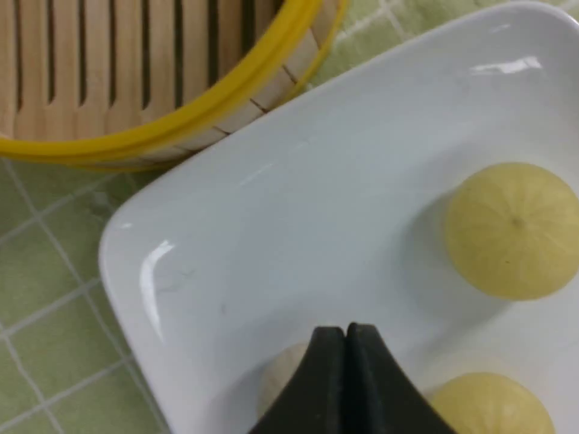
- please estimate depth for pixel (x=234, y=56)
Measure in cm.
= 25.4
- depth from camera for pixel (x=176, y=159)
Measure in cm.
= 25.7
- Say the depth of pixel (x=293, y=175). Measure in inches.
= 10.2
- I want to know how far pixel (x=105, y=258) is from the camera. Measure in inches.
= 10.1
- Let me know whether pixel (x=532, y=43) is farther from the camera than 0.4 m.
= No.
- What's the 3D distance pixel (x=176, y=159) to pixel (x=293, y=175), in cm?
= 5.5
